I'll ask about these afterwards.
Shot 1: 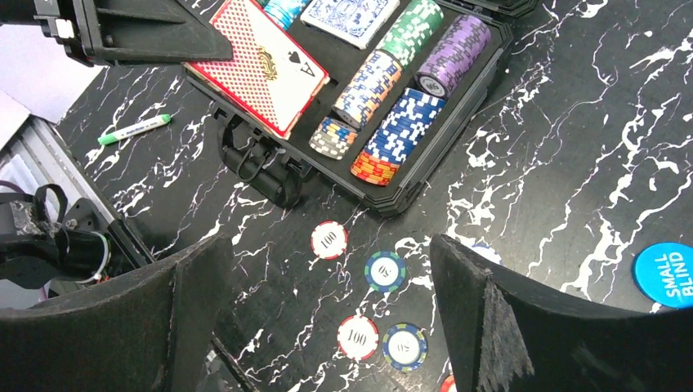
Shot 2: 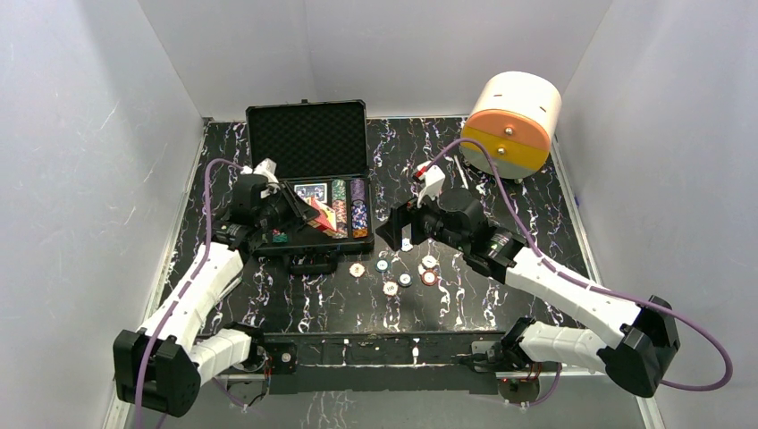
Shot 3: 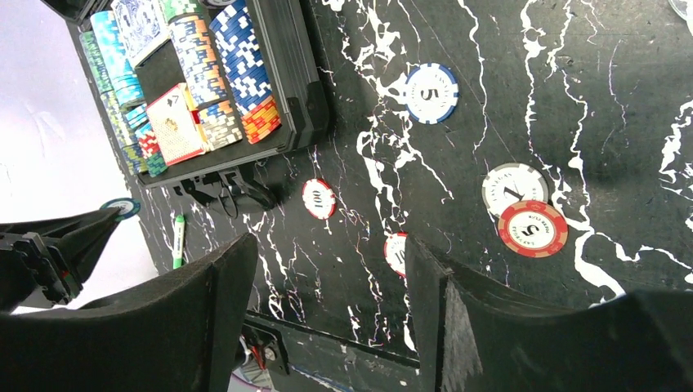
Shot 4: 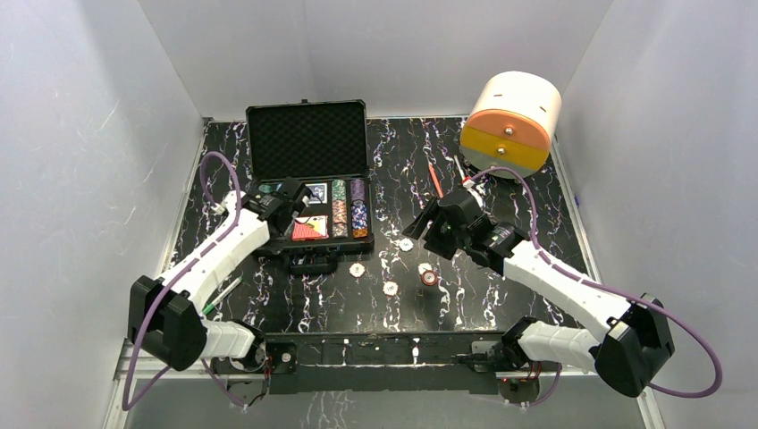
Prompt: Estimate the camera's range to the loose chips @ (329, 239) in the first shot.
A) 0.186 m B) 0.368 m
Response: B) 0.368 m

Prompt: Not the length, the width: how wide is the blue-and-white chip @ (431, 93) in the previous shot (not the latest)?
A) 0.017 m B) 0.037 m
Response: B) 0.037 m

